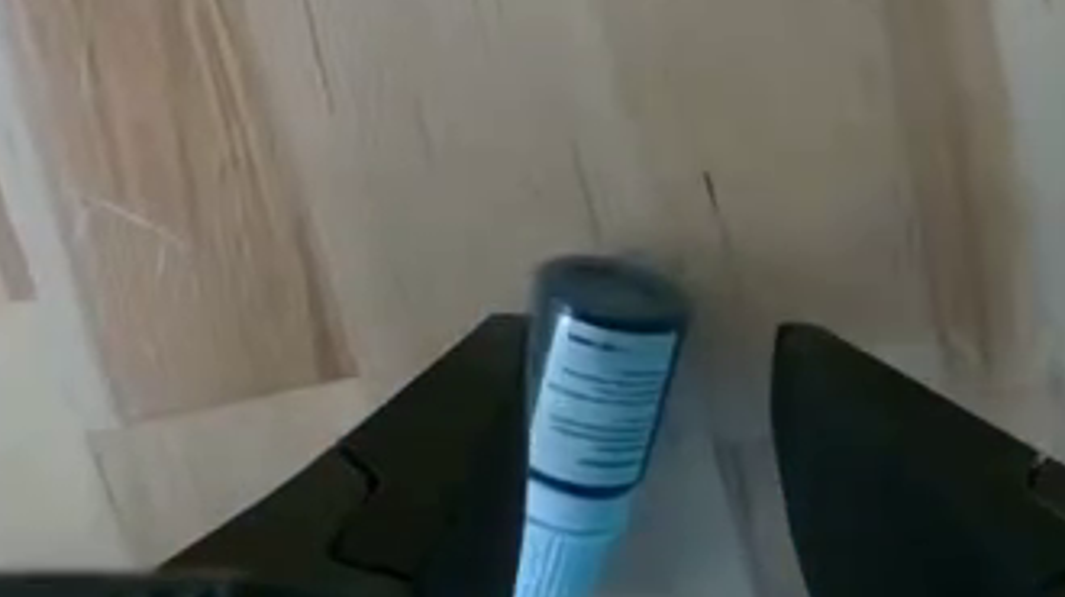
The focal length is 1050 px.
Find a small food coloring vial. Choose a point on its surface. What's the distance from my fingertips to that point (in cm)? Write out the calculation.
Where the fingertips would meet: at (671, 374), depth: about 11.0 cm
Small food coloring vial: at (595, 424), depth: about 12.1 cm
Forward = object depth - fingertip depth = 12.1 - 11.0 = 1.1 cm
Right of the fingertips: about -0.8 cm
Down from the fingertips: about 0.8 cm
Distance = sqrt(forward^2 + right^2 + down^2) = sqrt(1.1^2 + (-0.8)^2 + 0.8^2) = 1.6 cm
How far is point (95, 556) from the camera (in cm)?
15.3
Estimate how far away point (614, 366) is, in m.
0.119
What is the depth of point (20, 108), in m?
0.143
